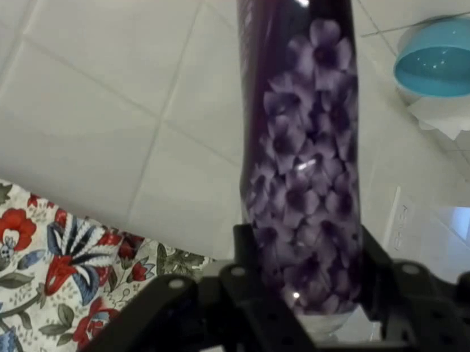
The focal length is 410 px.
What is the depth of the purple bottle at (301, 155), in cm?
14.3
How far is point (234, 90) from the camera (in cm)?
37.8
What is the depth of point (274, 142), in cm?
14.3
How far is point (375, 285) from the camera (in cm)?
13.5
